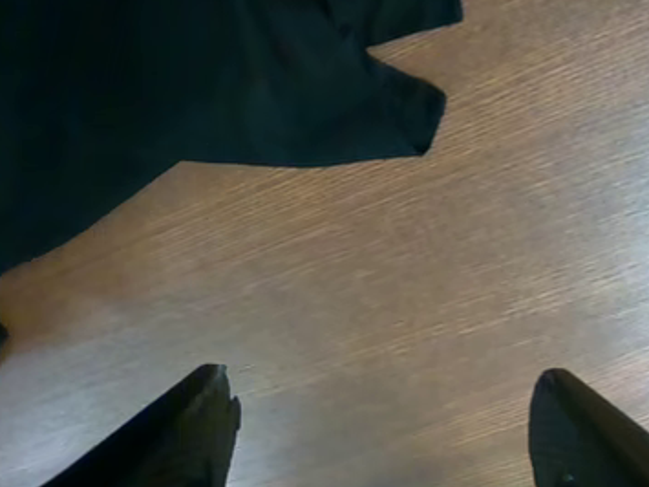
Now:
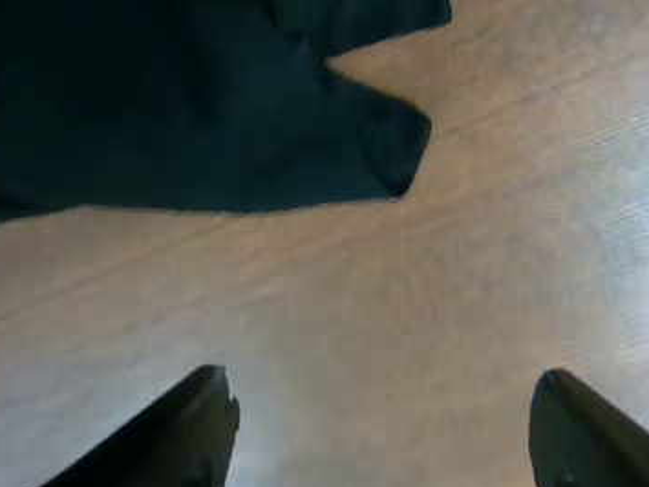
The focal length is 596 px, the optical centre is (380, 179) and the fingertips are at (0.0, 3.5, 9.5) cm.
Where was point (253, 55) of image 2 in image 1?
[312, 44]
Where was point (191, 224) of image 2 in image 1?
[257, 178]
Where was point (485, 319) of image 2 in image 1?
[488, 257]
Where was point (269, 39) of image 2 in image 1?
[326, 32]
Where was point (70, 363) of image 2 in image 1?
[153, 297]
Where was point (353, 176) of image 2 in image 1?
[387, 139]
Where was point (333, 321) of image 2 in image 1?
[366, 259]
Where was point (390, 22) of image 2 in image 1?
[417, 21]
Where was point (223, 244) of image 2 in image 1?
[282, 195]
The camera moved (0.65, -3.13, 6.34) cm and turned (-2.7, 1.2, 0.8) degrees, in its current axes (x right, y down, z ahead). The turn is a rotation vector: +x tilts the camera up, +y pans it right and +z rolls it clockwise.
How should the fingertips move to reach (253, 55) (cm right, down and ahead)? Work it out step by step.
In image 1: (312, 44)
Lens distortion: small
With the camera's turn undone = (312, 44) rotated by (2.7, -1.2, -0.8) degrees = (296, 15)
Disparity in x = 296 − 253 = 43 px
Pixels from centre = 296 − 380 = -84 px
Depth = (focal length × move right − pixels from centre × move ahead) ÷ disparity = (596 × 0.65 − (-84) × 6.34) ÷ 43 = (387.4 − (-532.56)) ÷ 43 = 919.96 ÷ 43 = 21.4 cm
Right of the camera = (x − centre x) × depth ÷ focal length = (253 − 380) × 21.4 ÷ 596 = -4.6 cm
Down from the camera = (y − centre y) × depth ÷ focal length = (55 − 179) × 21.4 ÷ 596 = -4.5 cm
Offset = (right, down, depth) − fingertips = (-4.6, -4.5, 21.4) − (0.0, 3.5, 9.5) = (-4.6, -8.0, 11.9) cm
Is that point where the fingertips would close? no
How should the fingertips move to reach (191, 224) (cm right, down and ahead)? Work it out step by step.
In image 1: (257, 178)
Lens distortion: small
With the camera's turn undone = (257, 178) rotated by (2.7, -1.2, -0.8) degrees = (244, 152)
Disparity in y = 152 − 224 = -72 px
Pixels from centre = 152 − 179 = -27 px
Depth = (focal length × move down − pixels from centre × move ahead) ÷ disparity = (596 × (-3.13) − (-27) × 6.34) ÷ (-72) = (-1865.48 − (-171.18)) ÷ (-72) = -1694.3 ÷ (-72) = 23.5 cm
Right of the camera = (x − centre x) × depth ÷ focal length = (191 − 380) × 23.5 ÷ 596 = -7.5 cm
Down from the camera = (y − centre y) × depth ÷ focal length = (224 − 179) × 23.5 ÷ 596 = 1.8 cm
Offset = (right, down, depth) − fingertips = (-7.5, 1.8, 23.5) − (0.0, 3.5, 9.5) = (-7.5, -1.7, 14.0) cm
Is that point where the fingertips would close? no
